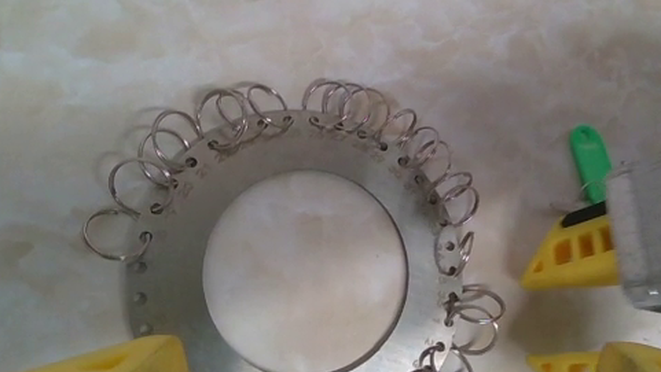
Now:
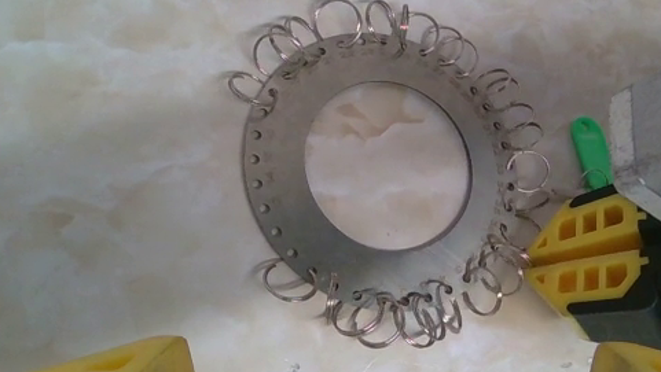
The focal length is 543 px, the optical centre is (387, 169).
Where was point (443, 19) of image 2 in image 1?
[435, 23]
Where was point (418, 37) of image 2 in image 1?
[409, 44]
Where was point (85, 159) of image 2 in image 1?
[47, 181]
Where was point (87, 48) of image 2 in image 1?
[49, 59]
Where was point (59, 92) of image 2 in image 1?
[18, 108]
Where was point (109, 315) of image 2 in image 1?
[73, 352]
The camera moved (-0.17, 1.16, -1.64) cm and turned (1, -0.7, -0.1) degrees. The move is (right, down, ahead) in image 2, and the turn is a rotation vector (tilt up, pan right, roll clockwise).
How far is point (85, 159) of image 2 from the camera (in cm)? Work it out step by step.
Same point in image 1: (47, 181)
Lens distortion: small
Without the rotation = (47, 181) rotated by (-1, 0.7, 0.1) degrees = (56, 190)
Disparity in y = 190 − 159 = 31 px
Pixels from centre = 190 − 169 = 21 px
Depth = (focal length × move down − pixels from centre × move ahead) ÷ disparity = (543 × 1.16 − 21 × (-1.64)) ÷ 31 = (629.88 − (-34.44)) ÷ 31 = 664.32 ÷ 31 = 21.4 cm
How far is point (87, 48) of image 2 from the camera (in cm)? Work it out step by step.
Same point in image 1: (49, 59)
Lens distortion: small
Without the rotation = (49, 59) rotated by (-1, 0.7, 0.1) degrees = (59, 69)
Disparity in x = 59 − 87 = -28 px
Pixels from centre = 59 − 387 = -328 px
Depth = (focal length × move right − pixels from centre × move ahead) ÷ disparity = (543 × (-0.17) − (-328) × (-1.64)) ÷ (-28) = (-92.31 − 537.92) ÷ (-28) = -630.23 ÷ (-28) = 22.5 cm
